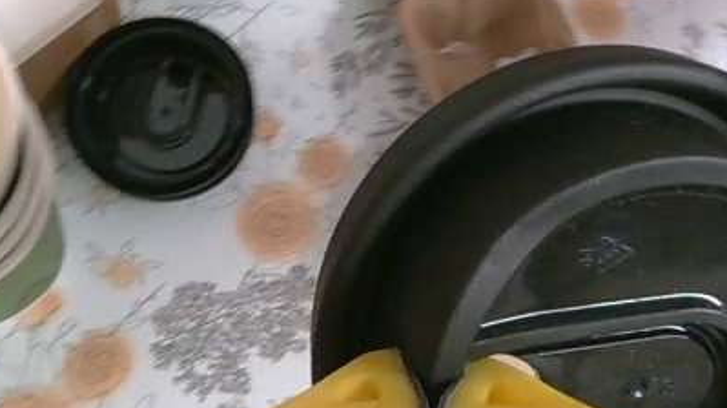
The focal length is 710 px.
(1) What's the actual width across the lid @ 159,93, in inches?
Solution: 3.4 inches
